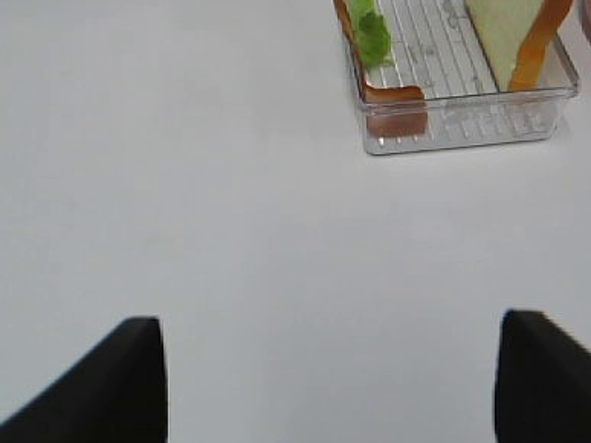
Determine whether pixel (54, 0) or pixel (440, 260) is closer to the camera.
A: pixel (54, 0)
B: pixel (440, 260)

B

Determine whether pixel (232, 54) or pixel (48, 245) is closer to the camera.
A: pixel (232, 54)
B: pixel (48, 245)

B

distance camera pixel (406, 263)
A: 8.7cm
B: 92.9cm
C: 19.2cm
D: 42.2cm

D

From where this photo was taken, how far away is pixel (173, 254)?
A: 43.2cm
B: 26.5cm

A

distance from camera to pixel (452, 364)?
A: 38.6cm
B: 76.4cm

A

